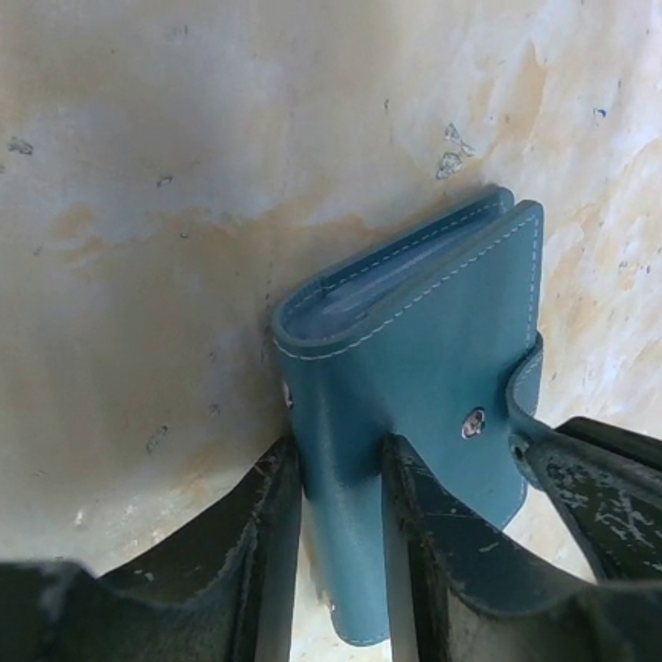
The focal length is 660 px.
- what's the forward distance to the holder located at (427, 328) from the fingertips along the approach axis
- about 14 mm
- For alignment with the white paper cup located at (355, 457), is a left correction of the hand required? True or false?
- This image doesn't seem to have a white paper cup in it.
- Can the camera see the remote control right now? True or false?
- false
